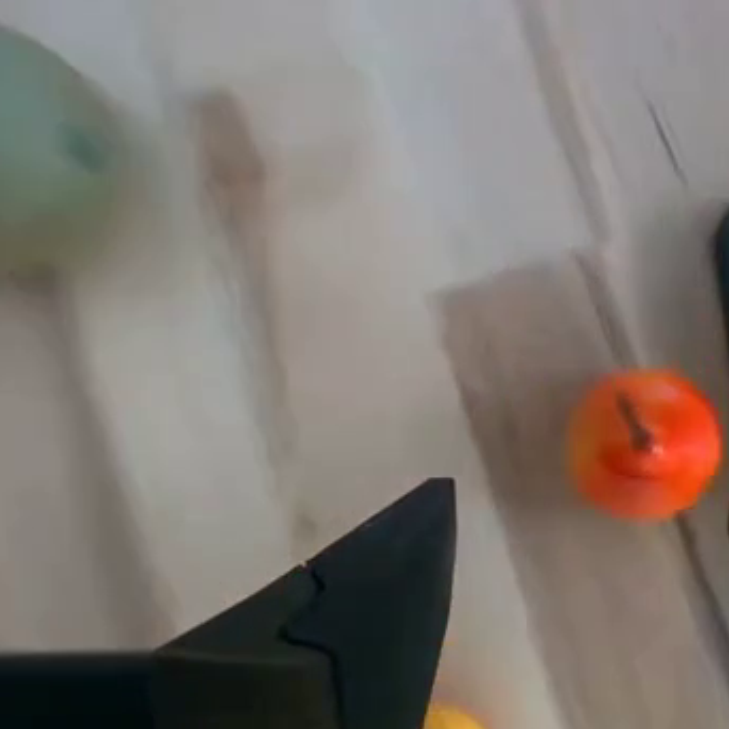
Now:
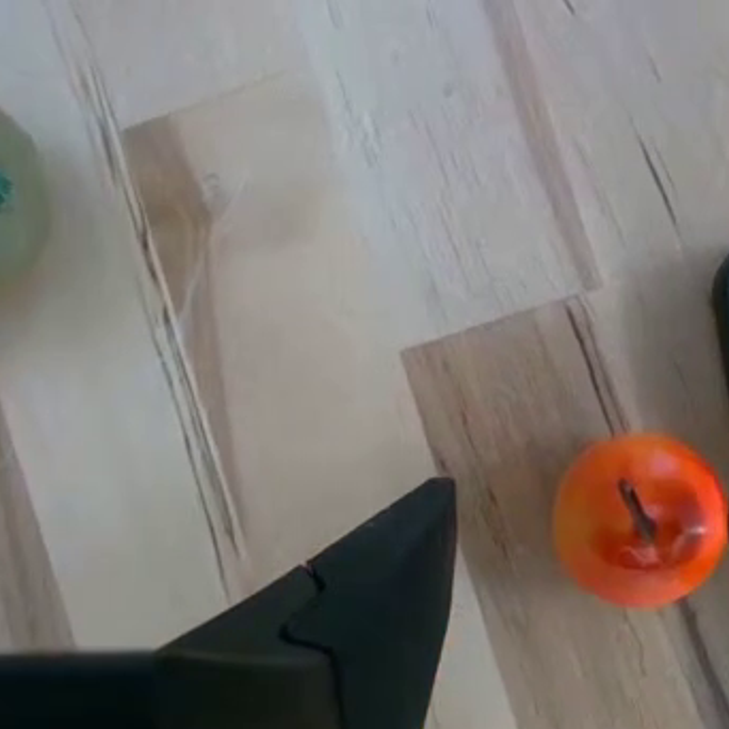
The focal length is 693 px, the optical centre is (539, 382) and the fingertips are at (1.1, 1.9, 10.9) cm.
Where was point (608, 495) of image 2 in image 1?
[613, 416]
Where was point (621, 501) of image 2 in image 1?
[624, 421]
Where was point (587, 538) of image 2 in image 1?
[596, 456]
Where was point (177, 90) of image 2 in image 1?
[234, 63]
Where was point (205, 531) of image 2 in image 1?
[262, 459]
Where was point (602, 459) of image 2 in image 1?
[609, 386]
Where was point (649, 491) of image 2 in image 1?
[650, 412]
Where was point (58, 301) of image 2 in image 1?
[133, 250]
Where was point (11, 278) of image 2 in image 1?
[93, 229]
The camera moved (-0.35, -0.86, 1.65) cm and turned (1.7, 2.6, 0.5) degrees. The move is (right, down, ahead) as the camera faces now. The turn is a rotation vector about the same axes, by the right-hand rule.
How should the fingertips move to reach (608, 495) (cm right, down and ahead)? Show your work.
In image 1: (613, 416)
Lens distortion: small
Corrected for the turn = (613, 416) rotated by (-1.7, -2.6, -0.5) degrees = (582, 436)
Parallax in y = 436 - 495 = -59 px
Pixels from centre = 436 - 382 = 54 px
Depth = (focal length · move down - pixels from centre · move ahead) / parallax = (693 · (-0.86) - 54 · 1.65) / (-59) = (-595.98 - 89.1) / (-59) = -685.08 / (-59) = 11.6 cm
Right of the camera = (x - centre x) · depth / focal length = (608 - 539) · 11.6 / 693 = 1.2 cm
Down from the camera = (y - centre y) · depth / focal length = (495 - 382) · 11.6 / 693 = 1.9 cm
From the fingertips = (right, down, depth) - fingertips = (1.2, 1.9, 11.6) - (1.1, 1.9, 10.9) = (0.1, 0.0, 0.7) cm
Between the fingers? maybe
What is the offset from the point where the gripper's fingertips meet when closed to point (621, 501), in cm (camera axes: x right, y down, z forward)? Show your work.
In image 1: (624, 421)
Lens distortion: small
Corrected for the turn = (624, 421) rotated by (-1.7, -2.6, -0.5) degrees = (593, 441)
Parallax in y = 441 - 501 = -60 px
Pixels from centre = 441 - 382 = 59 px
Depth = (focal length · move down - pixels from centre · move ahead) / parallax = (693 · (-0.86) - 59 · 1.65) / (-60) = (-595.98 - 97.35) / (-60) = -693.33 / (-60) = 11.6 cm
Right of the camera = (x - centre x) · depth / focal length = (621 - 539) · 11.6 / 693 = 1.4 cm
Down from the camera = (y - centre y) · depth / focal length = (501 - 382) · 11.6 / 693 = 2.0 cm
From the fingertips = (right, down, depth) - fingertips = (1.4, 2.0, 11.6) - (1.1, 1.9, 10.9) = (0.3, 0.1, 0.7) cm
Between the fingers? maybe
